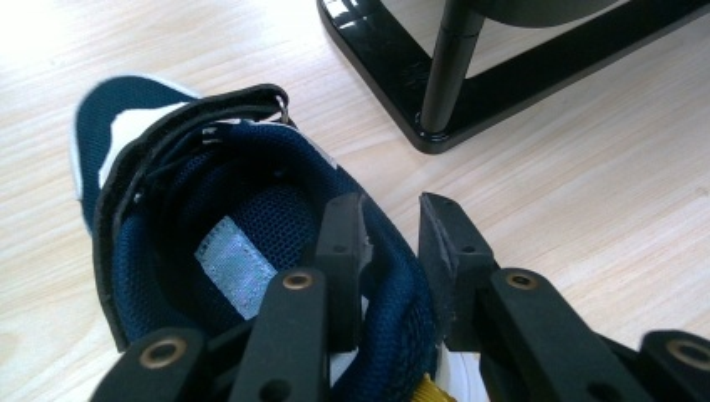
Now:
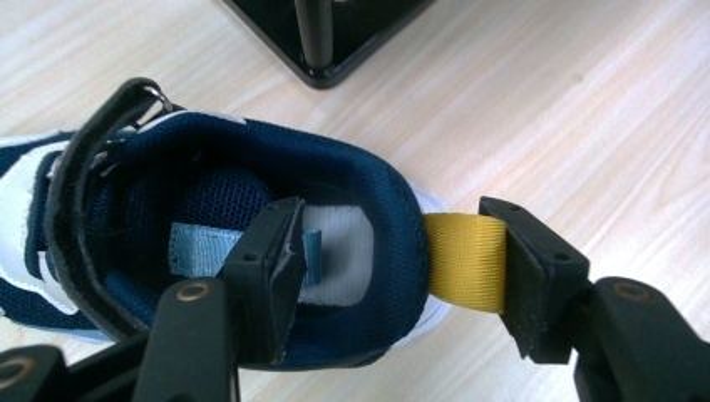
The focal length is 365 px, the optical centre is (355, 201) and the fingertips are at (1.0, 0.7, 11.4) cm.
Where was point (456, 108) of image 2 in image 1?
[562, 195]
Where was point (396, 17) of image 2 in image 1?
[512, 102]
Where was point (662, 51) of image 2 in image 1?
out of view
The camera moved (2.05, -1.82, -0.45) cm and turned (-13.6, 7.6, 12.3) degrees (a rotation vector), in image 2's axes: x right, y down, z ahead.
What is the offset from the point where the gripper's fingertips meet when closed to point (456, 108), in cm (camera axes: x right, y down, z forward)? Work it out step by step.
Same point in image 1: (562, 195)
Lens distortion: small
Without the rotation = (562, 195) rotated by (13.6, -7.6, -12.3) degrees = (495, 71)
Shift in x = 495 - 456 = 39 px
Pixels from centre = 495 - 355 = 140 px
Depth = (focal length * move right - pixels from centre * move ahead) / shift = (365 * 2.05 - 140 * (-0.45)) / 39 = (748.25 - (-63)) / 39 = 811.25 / 39 = 20.8 cm
Right of the camera = (x - centre x) * depth / focal length = (456 - 355) * 20.8 / 365 = 5.8 cm
Down from the camera = (y - centre y) * depth / focal length = (108 - 201) * 20.8 / 365 = -5.3 cm
Offset = (right, down, depth) - fingertips = (5.8, -5.3, 20.8) - (1.0, 0.7, 11.4) = (4.8, -6.0, 9.4) cm
Between the fingers? no
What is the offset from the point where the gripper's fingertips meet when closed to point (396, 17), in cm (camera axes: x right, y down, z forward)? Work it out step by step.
Same point in image 1: (512, 102)
Lens distortion: small
Without the rotation = (512, 102) rotated by (13.6, -7.6, -12.3) degrees = (436, -21)
Shift in x = 436 - 396 = 40 px
Pixels from centre = 436 - 355 = 81 px
Depth = (focal length * move right - pixels from centre * move ahead) / shift = (365 * 2.05 - 81 * (-0.45)) / 40 = (748.25 - (-36.45)) / 40 = 784.7 / 40 = 19.6 cm
Right of the camera = (x - centre x) * depth / focal length = (396 - 355) * 19.6 / 365 = 2.2 cm
Down from the camera = (y - centre y) * depth / focal length = (17 - 201) * 19.6 / 365 = -9.9 cm
Offset = (right, down, depth) - fingertips = (2.2, -9.9, 19.6) - (1.0, 0.7, 11.4) = (1.2, -10.6, 8.2) cm
Between the fingers? no
